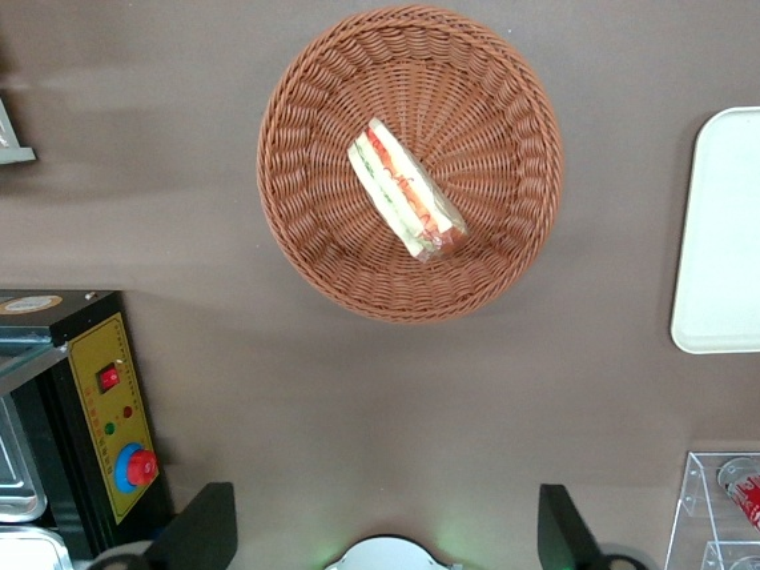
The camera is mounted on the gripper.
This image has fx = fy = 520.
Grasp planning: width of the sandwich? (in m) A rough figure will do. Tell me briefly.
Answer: Measured across, the sandwich comes to 0.05 metres.
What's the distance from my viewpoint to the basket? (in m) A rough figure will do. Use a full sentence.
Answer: The distance from the camera to the basket is 0.56 metres.
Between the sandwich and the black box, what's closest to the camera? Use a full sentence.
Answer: When the sandwich and the black box are compared by distance to the camera, the closer is the sandwich.
